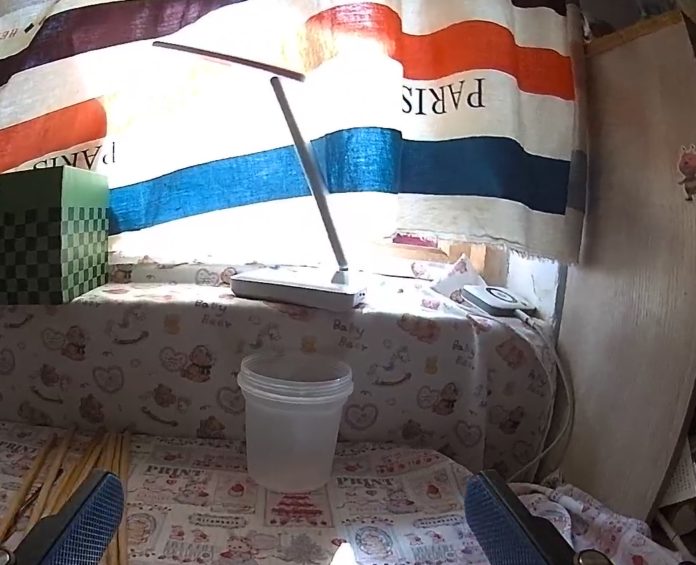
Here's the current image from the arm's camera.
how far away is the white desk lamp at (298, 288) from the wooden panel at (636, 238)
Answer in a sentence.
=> As the crow flies, the wooden panel at (636, 238) to the white desk lamp at (298, 288) is 34.0 cm.
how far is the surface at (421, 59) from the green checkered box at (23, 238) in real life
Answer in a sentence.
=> From the green checkered box at (23, 238) to the surface at (421, 59) it is 47.0 cm.
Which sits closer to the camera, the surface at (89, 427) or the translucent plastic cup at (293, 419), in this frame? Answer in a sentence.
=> From the camera's viewpoint, the closer of the surface at (89, 427) and the translucent plastic cup at (293, 419) is the translucent plastic cup at (293, 419).
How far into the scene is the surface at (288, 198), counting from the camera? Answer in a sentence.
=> From the viewpoint of this photo, the surface at (288, 198) is 47.6 cm away.
